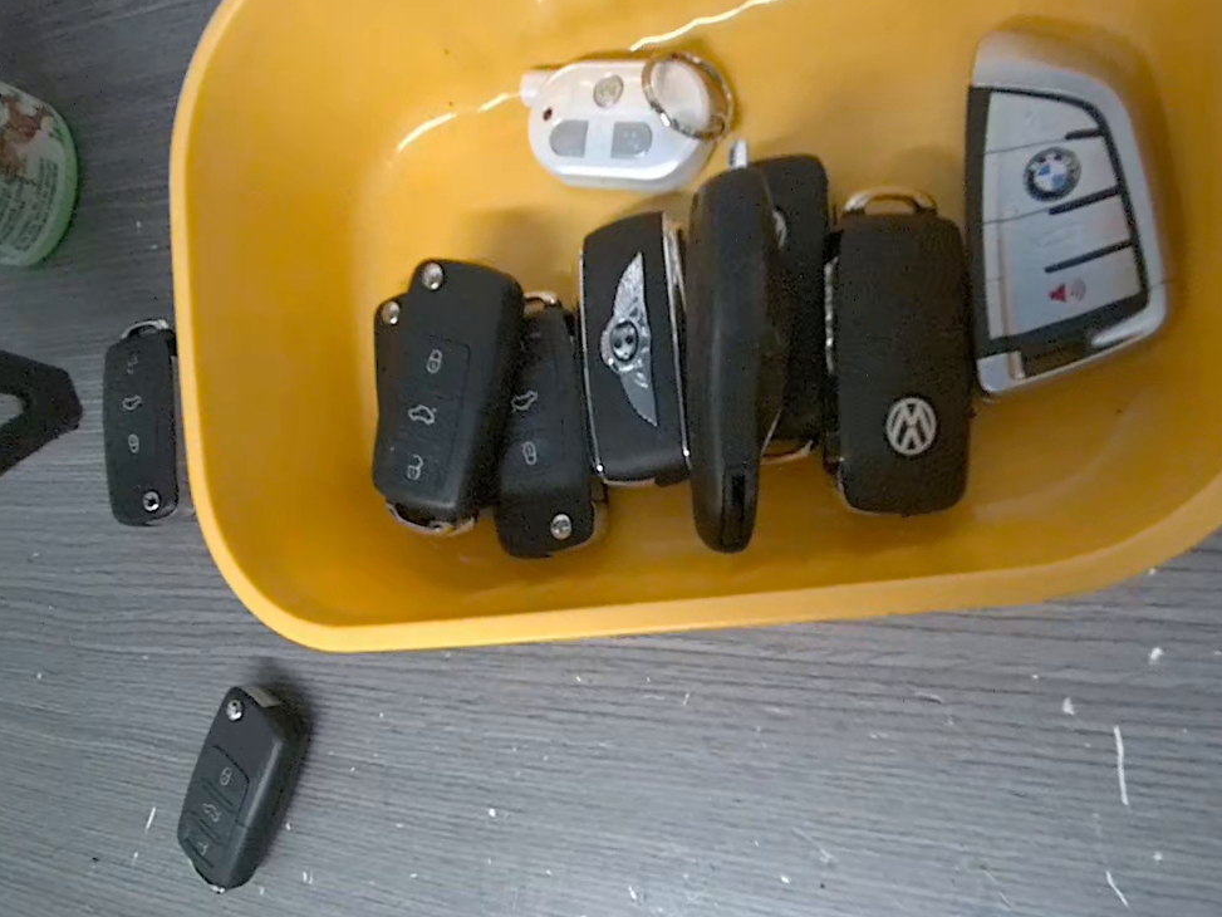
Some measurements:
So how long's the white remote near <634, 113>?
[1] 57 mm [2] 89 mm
1
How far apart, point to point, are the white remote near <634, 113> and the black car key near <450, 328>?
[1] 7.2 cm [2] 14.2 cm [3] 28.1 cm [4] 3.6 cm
1
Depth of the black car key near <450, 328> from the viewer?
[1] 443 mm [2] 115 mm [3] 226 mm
3
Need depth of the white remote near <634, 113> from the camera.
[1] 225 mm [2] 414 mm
1
